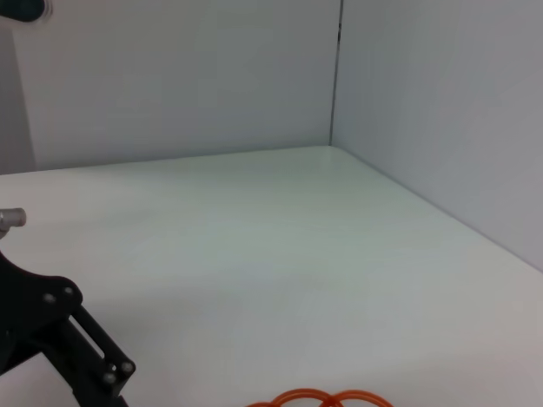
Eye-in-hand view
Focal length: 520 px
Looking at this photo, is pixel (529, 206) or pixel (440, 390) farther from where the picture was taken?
Pixel (529, 206)

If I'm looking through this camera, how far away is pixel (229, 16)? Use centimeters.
67.6 centimeters

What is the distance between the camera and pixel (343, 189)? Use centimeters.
64.7 centimeters

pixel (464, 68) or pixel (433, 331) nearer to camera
Pixel (433, 331)

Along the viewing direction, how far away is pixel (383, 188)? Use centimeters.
65.4 centimeters

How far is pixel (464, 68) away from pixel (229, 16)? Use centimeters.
30.5 centimeters

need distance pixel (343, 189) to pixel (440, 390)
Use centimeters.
33.9 centimeters

